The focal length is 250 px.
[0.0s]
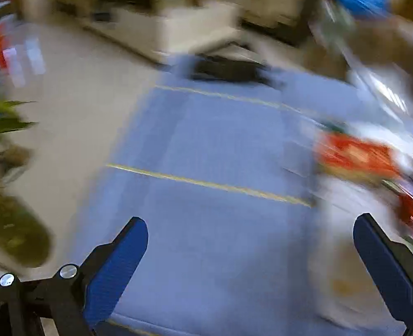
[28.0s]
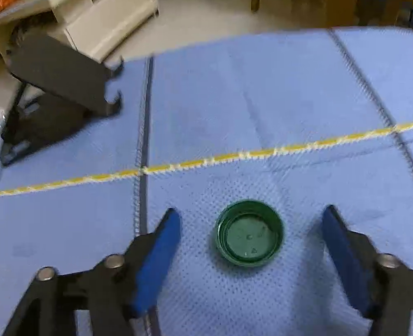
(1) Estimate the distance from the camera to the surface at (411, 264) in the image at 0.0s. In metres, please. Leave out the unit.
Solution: 0.060
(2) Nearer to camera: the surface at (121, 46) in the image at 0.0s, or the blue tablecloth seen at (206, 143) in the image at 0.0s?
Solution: blue tablecloth seen at (206, 143) in the image at 0.0s
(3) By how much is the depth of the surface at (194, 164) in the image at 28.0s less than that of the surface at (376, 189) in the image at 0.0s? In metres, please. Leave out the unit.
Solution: 0.078
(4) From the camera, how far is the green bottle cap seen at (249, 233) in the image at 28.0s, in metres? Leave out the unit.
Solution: 0.123
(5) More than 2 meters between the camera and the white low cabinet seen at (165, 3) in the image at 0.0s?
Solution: Nope
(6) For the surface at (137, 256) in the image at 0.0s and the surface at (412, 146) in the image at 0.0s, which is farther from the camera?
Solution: surface at (412, 146) in the image at 0.0s
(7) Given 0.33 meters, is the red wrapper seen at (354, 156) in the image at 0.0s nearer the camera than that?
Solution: Yep
